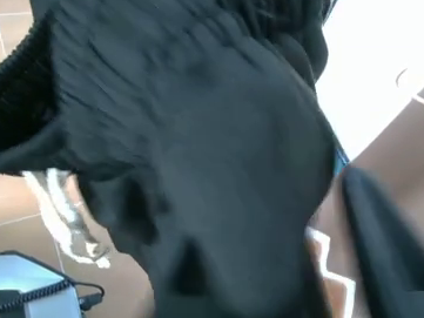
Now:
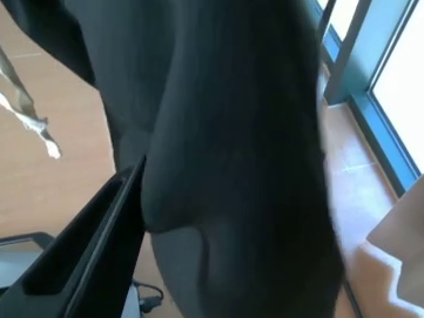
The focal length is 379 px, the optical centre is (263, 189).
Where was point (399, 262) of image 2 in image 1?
[328, 237]
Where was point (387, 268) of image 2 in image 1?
[316, 243]
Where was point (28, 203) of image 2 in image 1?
out of view
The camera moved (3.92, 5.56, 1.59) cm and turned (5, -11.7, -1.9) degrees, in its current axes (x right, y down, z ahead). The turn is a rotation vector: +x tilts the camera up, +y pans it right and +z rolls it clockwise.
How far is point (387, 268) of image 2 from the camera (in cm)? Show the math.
Match in image 1: (316, 243)
Lens distortion: small
Corrected for the turn = (316, 243) rotated by (-5, 11.7, 1.9) degrees = (398, 284)
Parallax in y = 284 - 268 = 16 px
Pixels from centre = 284 - 189 = 95 px
Depth = (focal length * move down - pixels from centre * move ahead) / parallax = (379 * 5.56 - 95 * 1.59) / 16 = (2107.24 - 151.05) / 16 = 1956.19 / 16 = 122.3 cm
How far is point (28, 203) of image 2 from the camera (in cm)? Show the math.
Match in image 1: out of view, so can't triangulate
Estimated depth ≈ 118.0 cm
